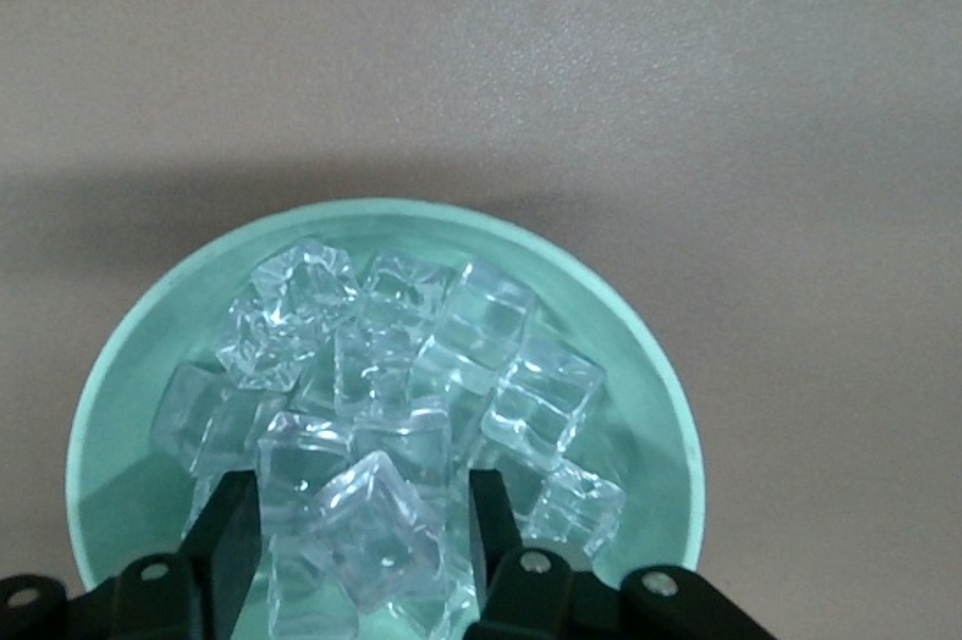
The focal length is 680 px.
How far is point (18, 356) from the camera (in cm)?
19.5
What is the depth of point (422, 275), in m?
0.17
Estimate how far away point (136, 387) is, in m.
0.15
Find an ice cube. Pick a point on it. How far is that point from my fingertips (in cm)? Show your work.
Where the fingertips would meet: at (361, 505), depth ≈ 16.4 cm
Ice cube: at (303, 449), depth ≈ 17.0 cm
Forward = object depth - fingertip depth = 17.0 - 16.4 = 0.6 cm
Right of the fingertips ≈ -1.5 cm
Down from the fingertips ≈ -1.2 cm
Straight-line distance = sqrt(forward^2 + right^2 + down^2) = sqrt(0.6^2 + (-1.5)^2 + (-1.2)^2) = 2.0 cm
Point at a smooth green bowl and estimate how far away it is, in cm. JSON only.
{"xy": [127, 493], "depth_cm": 15.9}
